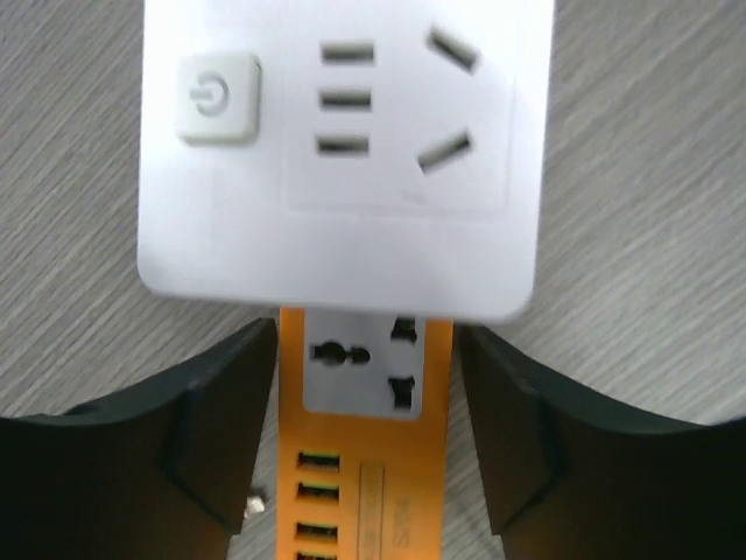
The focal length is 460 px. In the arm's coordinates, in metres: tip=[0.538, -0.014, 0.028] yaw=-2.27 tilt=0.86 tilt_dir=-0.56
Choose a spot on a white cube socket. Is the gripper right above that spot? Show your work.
White cube socket: pixel (340, 160)
Going straight down, the gripper lands at: (366, 334)
Offset right in the picture ≈ 0.006 m, ignoring height (the point only appears left of the landing spot because of the viewpoint)
Offset up in the picture ≈ 0.043 m
Picture right, in the arm's axes = (cos(yaw), sin(yaw)) = (cos(-2.27), sin(-2.27)) = (-0.644, -0.765)
Picture up, in the arm's axes = (-sin(yaw), cos(yaw)) = (0.765, -0.644)
Move = offset right × picture right + offset up × picture up = 0.006 × (-0.644, -0.765) + 0.043 × (0.765, -0.644) = (0.029, -0.032) m
New position = tip + move = (0.538, -0.014) + (0.029, -0.032) = (0.567, -0.046) m
Distance to move = √(0.029² + (-0.032)²) = 0.043 m
Lined up (within 0.02 m)? 0.043 ≥ 0.02, so no
